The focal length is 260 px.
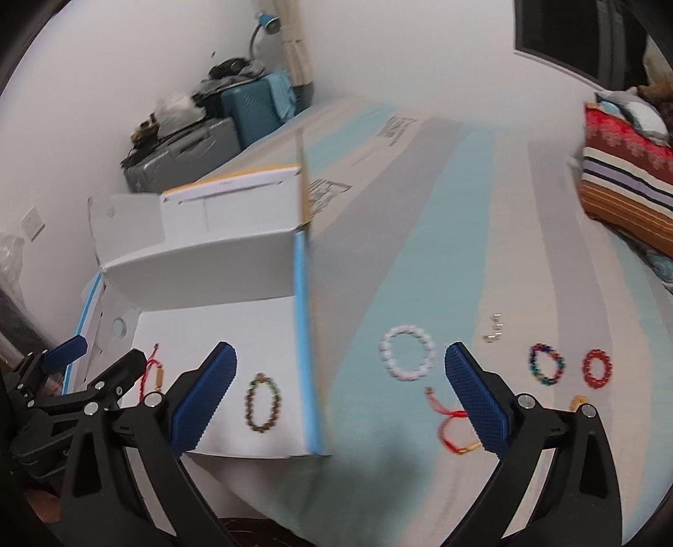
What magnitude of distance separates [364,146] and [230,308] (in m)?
0.678

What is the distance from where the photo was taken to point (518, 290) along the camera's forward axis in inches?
14.24

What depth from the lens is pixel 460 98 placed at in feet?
2.779

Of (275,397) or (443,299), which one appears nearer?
(275,397)

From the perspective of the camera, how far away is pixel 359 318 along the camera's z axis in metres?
0.347

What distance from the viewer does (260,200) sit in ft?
1.610

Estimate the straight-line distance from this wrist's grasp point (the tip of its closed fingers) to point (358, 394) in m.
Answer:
0.182

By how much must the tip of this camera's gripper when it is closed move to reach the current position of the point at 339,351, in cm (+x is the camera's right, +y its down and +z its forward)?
(-0.6, 6.1, 18.7)

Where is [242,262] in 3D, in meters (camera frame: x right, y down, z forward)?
(-0.129, -0.015, 0.314)

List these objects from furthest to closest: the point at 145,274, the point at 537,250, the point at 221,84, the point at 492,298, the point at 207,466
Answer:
the point at 221,84 > the point at 537,250 > the point at 492,298 > the point at 145,274 > the point at 207,466

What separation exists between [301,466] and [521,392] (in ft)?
0.921

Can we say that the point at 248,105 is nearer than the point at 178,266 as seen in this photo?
No

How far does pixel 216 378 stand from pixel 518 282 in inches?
17.80

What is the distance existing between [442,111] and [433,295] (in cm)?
99.3

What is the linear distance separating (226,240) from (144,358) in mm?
184

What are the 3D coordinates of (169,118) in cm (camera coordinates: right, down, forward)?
(-63.3, -56.9, 65.4)

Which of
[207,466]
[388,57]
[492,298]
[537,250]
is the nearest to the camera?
[207,466]

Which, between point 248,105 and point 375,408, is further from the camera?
point 248,105

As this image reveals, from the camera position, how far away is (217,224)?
0.493 metres

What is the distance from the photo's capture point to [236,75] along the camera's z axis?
0.817 metres

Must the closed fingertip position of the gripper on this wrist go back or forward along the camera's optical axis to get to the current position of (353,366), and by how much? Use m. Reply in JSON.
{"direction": "forward", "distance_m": 0.173}

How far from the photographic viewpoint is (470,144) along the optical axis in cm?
77.4

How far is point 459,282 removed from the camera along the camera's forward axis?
1.250ft

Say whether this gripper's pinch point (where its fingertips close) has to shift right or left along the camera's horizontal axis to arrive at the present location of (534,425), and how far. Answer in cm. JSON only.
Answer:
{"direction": "right", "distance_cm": 5.5}

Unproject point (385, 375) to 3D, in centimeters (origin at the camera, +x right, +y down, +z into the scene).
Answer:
(5.0, 12.1, 29.1)

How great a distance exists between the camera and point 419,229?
0.478m

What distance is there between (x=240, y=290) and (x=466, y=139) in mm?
927
